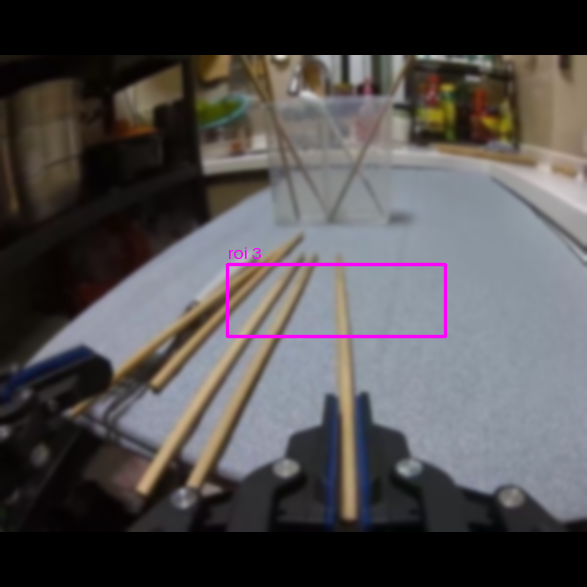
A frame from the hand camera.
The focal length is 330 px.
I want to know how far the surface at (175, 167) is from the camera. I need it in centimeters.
roughly 90.0 cm
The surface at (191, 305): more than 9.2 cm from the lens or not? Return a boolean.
true
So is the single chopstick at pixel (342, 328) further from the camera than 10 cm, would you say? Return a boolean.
true
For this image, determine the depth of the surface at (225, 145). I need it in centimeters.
roughly 128.0 cm
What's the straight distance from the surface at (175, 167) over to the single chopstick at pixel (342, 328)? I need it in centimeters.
roughly 90.2 cm
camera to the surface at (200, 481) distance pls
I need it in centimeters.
roughly 11.3 cm
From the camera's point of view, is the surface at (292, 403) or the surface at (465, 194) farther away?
the surface at (465, 194)
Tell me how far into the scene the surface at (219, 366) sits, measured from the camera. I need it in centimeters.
roughly 17.5 cm
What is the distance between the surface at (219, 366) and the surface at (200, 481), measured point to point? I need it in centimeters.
roughly 7.1 cm
